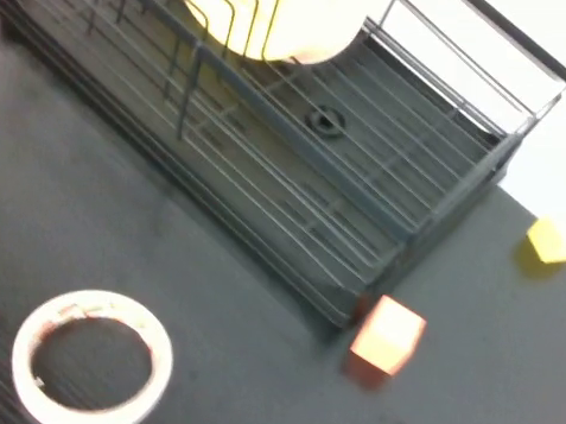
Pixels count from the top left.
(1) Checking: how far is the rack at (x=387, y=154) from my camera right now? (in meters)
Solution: 0.679 meters
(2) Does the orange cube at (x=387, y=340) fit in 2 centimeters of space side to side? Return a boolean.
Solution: false
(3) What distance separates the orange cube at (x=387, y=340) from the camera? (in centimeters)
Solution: 52.9 centimeters
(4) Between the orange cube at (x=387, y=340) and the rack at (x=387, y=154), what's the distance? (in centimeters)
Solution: 21.6 centimeters
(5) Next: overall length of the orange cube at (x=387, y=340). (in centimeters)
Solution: 6.3 centimeters
